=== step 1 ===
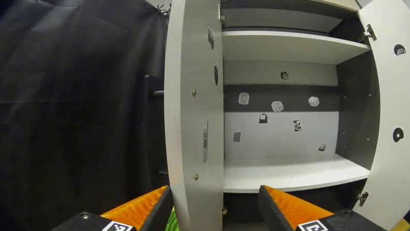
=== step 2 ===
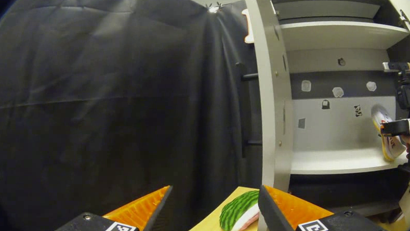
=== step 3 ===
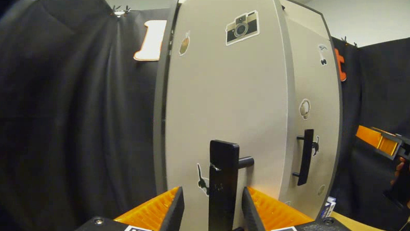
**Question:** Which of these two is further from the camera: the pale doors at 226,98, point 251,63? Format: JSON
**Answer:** {"result": "pale doors at 226,98"}

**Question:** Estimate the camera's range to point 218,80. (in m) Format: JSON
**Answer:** {"result_m": 0.208}

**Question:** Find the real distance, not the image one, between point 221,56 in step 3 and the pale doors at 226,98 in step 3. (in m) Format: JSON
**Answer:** {"result_m": 0.066}

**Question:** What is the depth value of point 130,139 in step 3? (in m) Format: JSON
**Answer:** {"result_m": 0.754}

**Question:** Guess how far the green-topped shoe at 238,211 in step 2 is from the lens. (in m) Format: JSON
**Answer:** {"result_m": 0.496}

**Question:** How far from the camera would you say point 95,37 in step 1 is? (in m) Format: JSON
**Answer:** {"result_m": 0.454}

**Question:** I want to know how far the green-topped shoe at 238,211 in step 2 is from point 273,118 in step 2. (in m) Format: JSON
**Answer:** {"result_m": 0.513}

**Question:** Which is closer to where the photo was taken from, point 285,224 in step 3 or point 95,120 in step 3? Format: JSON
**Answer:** {"result": "point 285,224 in step 3"}

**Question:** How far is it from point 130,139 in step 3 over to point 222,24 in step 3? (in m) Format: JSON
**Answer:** {"result_m": 0.730}

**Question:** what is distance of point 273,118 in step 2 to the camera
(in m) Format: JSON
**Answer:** {"result_m": 0.164}

